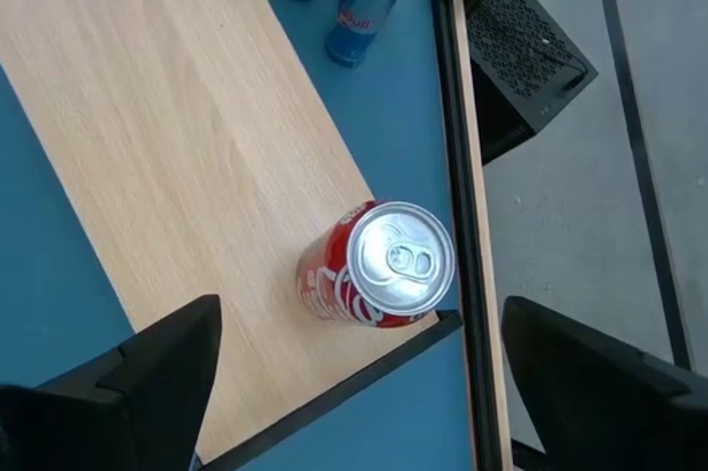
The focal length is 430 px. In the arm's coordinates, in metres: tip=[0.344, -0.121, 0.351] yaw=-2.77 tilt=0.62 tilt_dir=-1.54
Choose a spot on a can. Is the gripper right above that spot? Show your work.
Can: at (376, 268)
Going straight down, the gripper lands at: (271, 331)
Error right in the image ≈ 0.033 m
Error up in the image ≈ 0.027 m
Image right, in the arm's axes = (cos(yaw), sin(yaw)) = (cos(-2.77), sin(-2.77)) = (-0.932, -0.363)
Image up, in the arm's axes = (-sin(yaw), cos(yaw)) = (0.363, -0.932)
Move = error right × image right + error up × image up = 0.033 × (-0.932, -0.363) + 0.027 × (0.363, -0.932) = (-0.021, -0.037) m
New position = tip + move = (0.344, -0.121) + (-0.021, -0.037) = (0.323, -0.158) m
Distance to move = √((-0.021)² + (-0.037)²) = 0.043 m
Lined up (within 0.02 m)? 0.043 ≥ 0.02, so no
